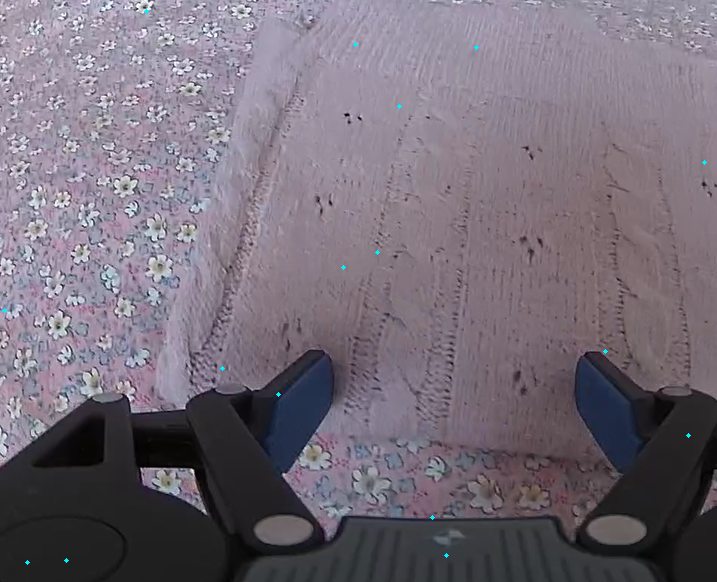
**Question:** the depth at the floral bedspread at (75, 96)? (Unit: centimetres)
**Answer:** 28 cm.

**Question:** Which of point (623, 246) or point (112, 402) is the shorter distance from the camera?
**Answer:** Point (112, 402).

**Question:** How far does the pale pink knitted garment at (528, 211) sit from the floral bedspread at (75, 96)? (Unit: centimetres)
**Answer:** 25 cm.

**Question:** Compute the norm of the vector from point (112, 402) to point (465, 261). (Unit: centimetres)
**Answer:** 14 cm.

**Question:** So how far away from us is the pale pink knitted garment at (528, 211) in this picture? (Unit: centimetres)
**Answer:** 21 cm.

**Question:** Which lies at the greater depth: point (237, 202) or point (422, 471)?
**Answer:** Point (237, 202).

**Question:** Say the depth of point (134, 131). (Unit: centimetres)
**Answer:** 26 cm.

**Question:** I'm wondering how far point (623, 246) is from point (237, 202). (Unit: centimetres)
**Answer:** 16 cm.

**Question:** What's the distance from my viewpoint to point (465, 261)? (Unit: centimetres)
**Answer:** 21 cm.

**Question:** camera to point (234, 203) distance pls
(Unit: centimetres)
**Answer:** 22 cm.

